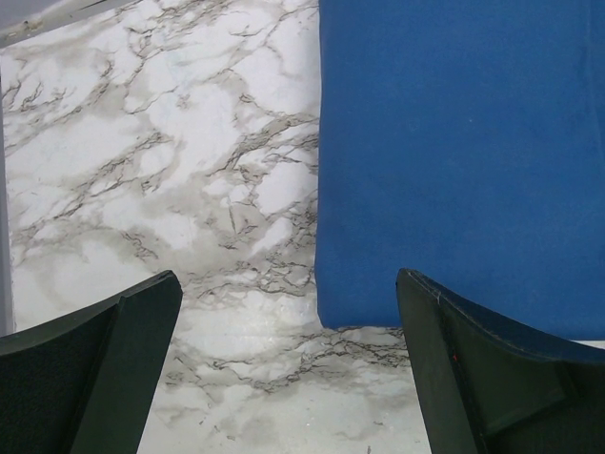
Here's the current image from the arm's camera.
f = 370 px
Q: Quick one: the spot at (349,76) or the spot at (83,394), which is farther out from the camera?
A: The farther one is the spot at (349,76).
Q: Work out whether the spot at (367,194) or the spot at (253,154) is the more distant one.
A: The spot at (253,154) sits farther back.
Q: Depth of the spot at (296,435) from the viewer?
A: I'd say 0.270m.
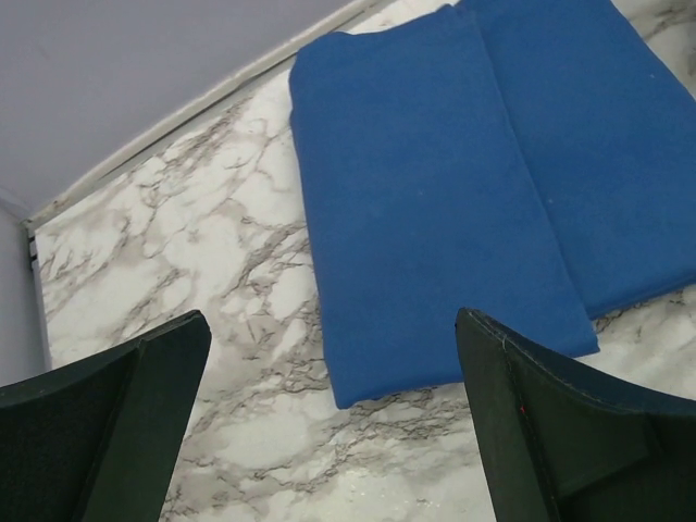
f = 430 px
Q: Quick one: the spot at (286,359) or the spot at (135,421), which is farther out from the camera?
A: The farther one is the spot at (286,359).
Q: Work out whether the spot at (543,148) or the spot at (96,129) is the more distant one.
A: The spot at (96,129) sits farther back.
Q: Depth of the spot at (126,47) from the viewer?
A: I'd say 0.439m.
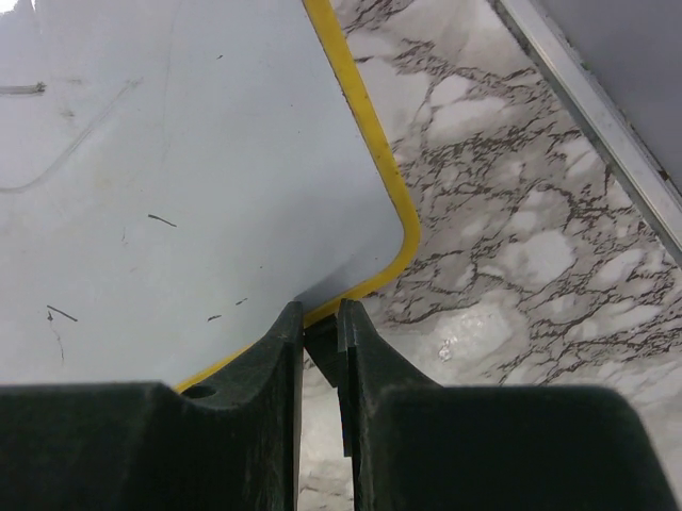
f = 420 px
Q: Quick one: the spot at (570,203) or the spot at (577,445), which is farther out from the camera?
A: The farther one is the spot at (570,203).
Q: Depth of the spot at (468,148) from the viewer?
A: I'd say 0.174m.
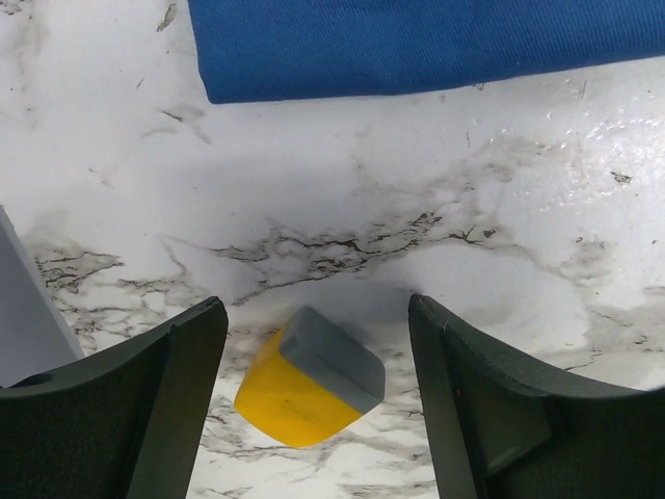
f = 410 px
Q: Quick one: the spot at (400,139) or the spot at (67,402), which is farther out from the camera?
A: The farther one is the spot at (400,139).
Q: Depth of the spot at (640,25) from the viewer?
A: I'd say 0.092m.
